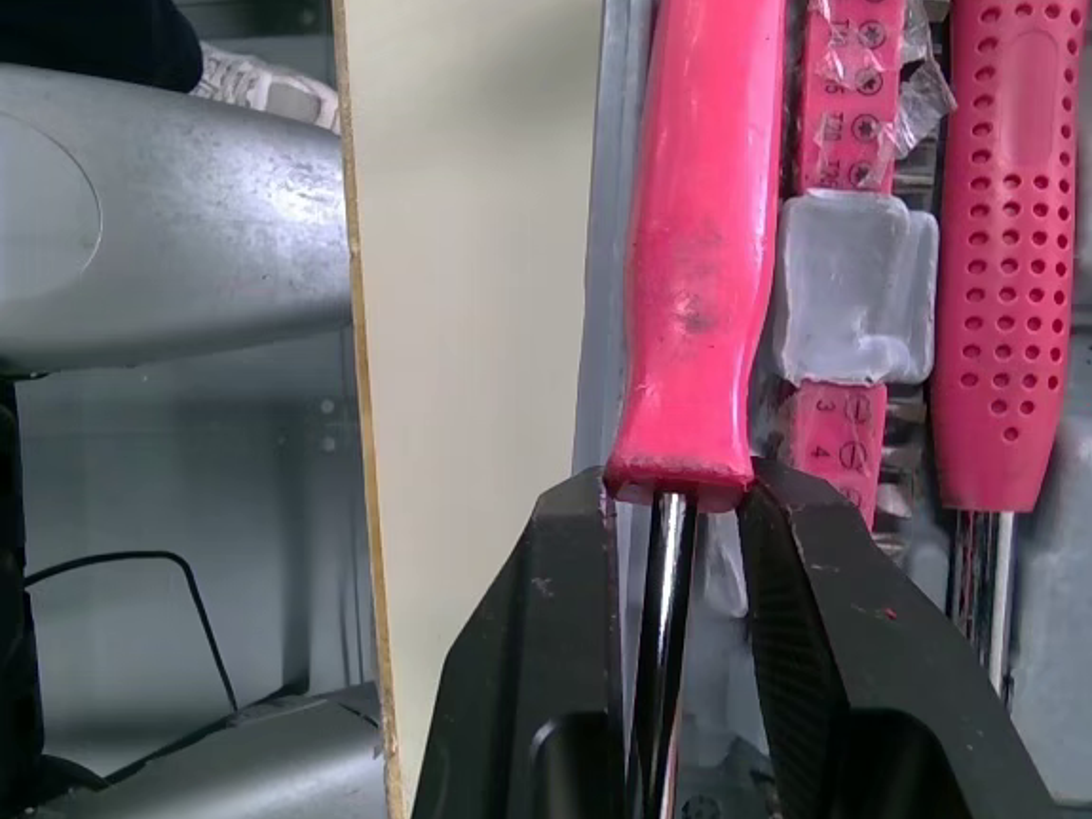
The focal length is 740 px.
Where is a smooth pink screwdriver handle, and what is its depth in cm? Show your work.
Location: (697, 268)
Endpoints: (629, 229), (771, 243)
Size in pixels = √((771 − 629)² + (243 − 229)²) = 143 px
Actual size ≈ 1.9 cm
Distance = focal length × actual size ÷ size in pixels = 740 × 1.9 ÷ 143 = 9.8 cm
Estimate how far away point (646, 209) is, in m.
0.100
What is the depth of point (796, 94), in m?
0.117
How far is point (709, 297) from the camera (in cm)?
9.6
